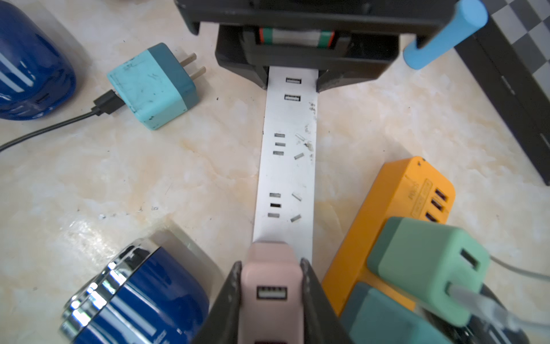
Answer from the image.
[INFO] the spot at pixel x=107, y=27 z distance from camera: 157 mm.
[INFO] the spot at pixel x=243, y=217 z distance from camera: 153 mm.
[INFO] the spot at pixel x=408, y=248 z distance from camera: 113 mm.
